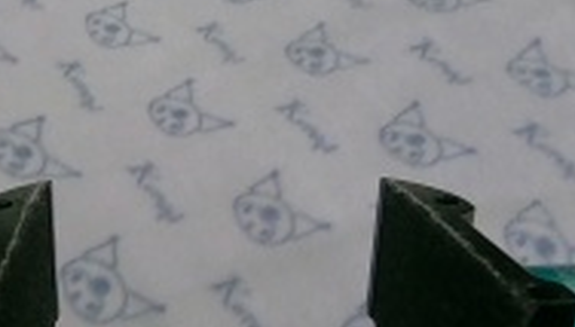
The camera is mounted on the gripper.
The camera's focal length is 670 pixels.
### What distance is the printed cloth seen at (188, 117) from the camera at, in cm?
23.4

